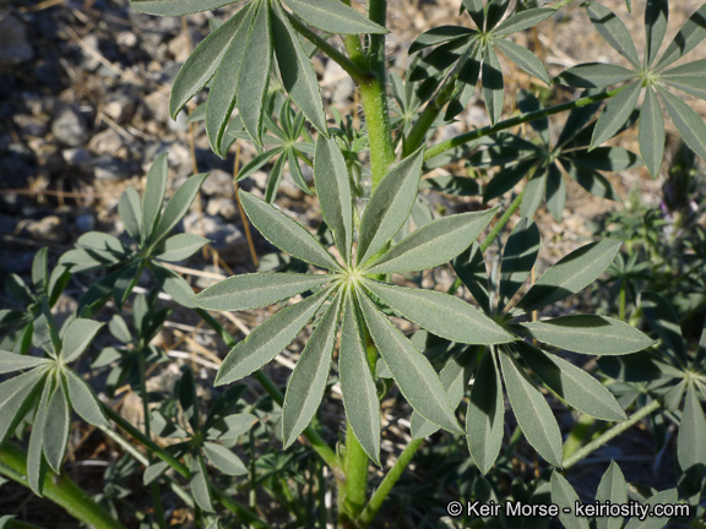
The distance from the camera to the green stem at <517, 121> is 0.278m.
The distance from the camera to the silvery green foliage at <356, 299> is 0.249m.
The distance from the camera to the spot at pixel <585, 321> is 0.264m.
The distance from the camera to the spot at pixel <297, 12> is 0.231m.
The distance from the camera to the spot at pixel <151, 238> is 0.313m.
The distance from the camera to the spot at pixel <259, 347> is 0.242m.
